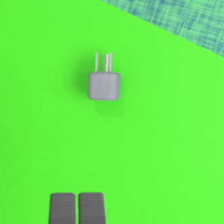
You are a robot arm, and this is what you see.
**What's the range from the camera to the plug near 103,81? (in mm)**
262 millimeters

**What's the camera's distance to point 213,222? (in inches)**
11.4 inches

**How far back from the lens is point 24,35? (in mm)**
302 millimeters

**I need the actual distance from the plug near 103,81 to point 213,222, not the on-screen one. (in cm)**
16.7 centimeters

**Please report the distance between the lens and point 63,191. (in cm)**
31.2 centimeters

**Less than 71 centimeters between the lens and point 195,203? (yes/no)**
yes

